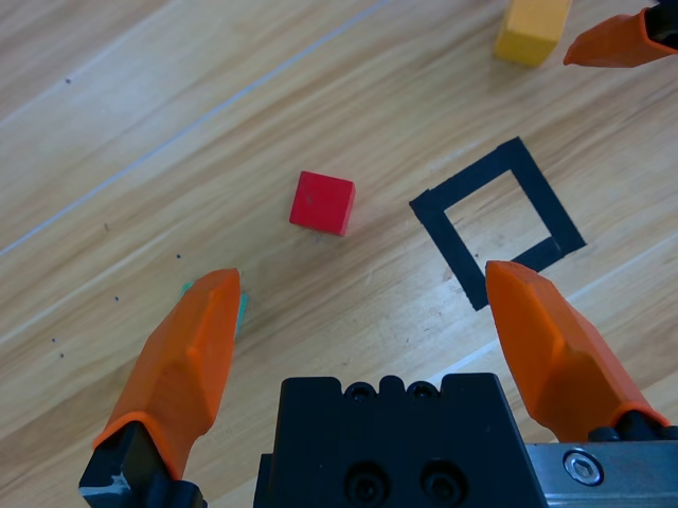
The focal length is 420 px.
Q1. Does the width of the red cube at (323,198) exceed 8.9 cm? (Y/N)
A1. N

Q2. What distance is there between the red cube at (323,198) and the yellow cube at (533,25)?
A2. 19.3 cm

